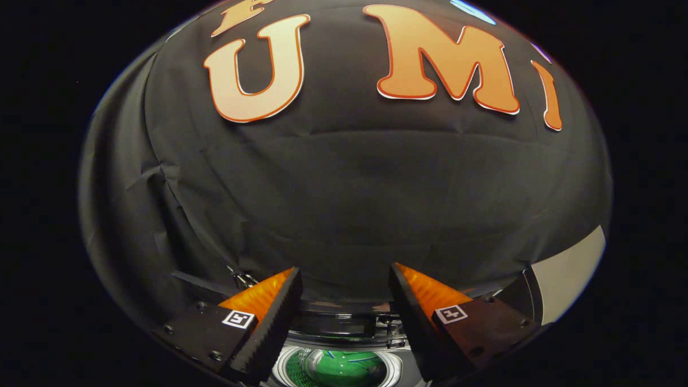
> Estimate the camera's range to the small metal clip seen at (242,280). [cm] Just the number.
71.0
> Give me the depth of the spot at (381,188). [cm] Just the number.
43.3
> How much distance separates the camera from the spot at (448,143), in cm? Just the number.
35.0
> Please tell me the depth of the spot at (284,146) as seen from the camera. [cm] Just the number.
40.6
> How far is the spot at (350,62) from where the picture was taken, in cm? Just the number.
27.6
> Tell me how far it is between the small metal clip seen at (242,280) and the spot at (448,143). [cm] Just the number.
103.5
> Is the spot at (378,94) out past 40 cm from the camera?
Nope.
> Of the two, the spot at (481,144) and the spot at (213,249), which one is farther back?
spot at (213,249)
